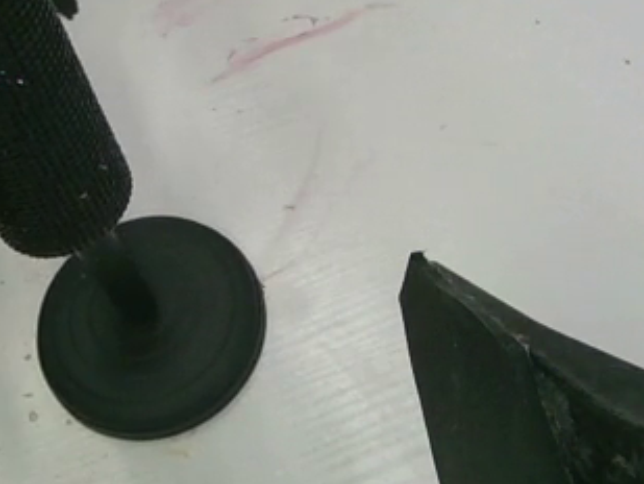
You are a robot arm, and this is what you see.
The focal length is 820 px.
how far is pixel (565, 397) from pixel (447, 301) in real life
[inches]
around 1.5 inches
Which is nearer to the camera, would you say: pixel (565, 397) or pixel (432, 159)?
pixel (565, 397)
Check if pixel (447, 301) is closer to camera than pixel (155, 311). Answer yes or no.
yes
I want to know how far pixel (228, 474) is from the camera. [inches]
around 13.9 inches
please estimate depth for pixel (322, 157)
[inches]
around 16.8 inches
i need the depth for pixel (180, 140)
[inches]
around 17.4 inches
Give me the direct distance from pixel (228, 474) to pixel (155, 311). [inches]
around 3.1 inches
